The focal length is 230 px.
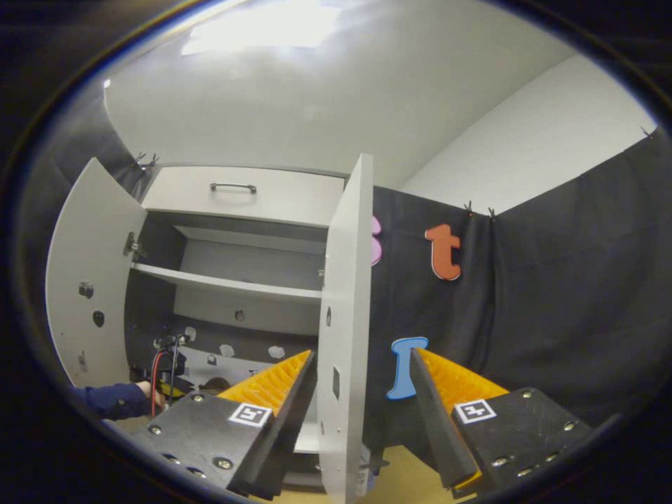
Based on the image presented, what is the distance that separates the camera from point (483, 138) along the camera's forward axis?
1.145 m

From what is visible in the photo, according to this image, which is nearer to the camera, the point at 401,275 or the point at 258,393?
the point at 258,393

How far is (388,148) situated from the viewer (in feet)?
5.559

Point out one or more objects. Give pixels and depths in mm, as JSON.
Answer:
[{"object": "shelf", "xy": [226, 282], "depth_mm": 415}, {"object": "handle", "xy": [233, 187], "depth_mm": 473}]

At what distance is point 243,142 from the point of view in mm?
1608

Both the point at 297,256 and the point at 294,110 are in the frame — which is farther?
the point at 294,110

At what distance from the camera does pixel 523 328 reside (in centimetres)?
56.3

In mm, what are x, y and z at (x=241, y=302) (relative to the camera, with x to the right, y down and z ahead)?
(-300, 176, 660)

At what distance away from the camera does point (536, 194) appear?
71.3 centimetres

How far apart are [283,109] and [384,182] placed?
127.4 cm

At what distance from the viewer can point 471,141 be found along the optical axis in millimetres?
1265

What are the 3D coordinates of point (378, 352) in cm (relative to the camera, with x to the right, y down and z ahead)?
(14.2, 39.9, 71.2)

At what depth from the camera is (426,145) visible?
1607mm

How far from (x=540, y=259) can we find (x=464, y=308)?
37.5cm

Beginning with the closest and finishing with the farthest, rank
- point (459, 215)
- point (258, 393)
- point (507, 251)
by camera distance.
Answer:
point (258, 393) → point (507, 251) → point (459, 215)

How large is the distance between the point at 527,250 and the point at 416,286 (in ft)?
1.612

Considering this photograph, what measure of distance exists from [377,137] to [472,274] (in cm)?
142.2

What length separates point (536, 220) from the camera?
0.641 meters
